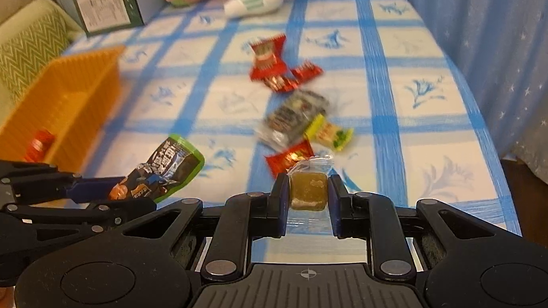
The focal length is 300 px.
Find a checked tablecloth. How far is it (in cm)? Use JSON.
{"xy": [412, 122], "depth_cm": 31.7}
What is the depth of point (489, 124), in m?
0.930
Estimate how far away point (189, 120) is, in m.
0.354
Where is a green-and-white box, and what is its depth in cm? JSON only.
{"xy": [113, 2], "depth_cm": 53.5}
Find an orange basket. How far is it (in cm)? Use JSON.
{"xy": [65, 94], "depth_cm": 42.6}
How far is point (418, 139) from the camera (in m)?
0.299
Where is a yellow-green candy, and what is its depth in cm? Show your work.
Position in the image: (329, 134)
Endpoints: (310, 125), (349, 143)
Size in the image = sqrt((349 - 310)**2 + (143 - 125)**2) = 43 px
Physical size ~ 4.5 cm
Distance from the camera = focal length * physical size / size in the image = 300 * 4.5 / 43 = 31.4 cm
